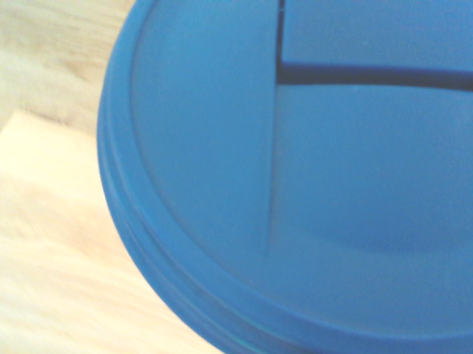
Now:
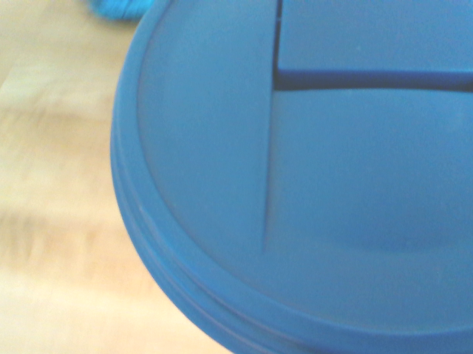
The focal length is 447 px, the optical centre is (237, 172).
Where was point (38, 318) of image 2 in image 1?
out of view
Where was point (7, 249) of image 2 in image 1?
out of view
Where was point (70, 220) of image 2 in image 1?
out of view
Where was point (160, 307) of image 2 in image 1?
[13, 50]
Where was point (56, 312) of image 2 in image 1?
out of view
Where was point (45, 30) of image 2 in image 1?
out of view
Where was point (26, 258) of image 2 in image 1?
out of view
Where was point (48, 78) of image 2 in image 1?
out of view
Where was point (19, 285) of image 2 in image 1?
out of view
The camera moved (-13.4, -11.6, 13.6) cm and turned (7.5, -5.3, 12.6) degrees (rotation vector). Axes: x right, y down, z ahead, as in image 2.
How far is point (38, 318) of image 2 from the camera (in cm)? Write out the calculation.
In image 1: out of view, so can't triangulate
Depth by eye: about 34.0 cm
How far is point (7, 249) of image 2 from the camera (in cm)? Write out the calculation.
In image 1: out of view, so can't triangulate
Depth by eye: about 36.6 cm
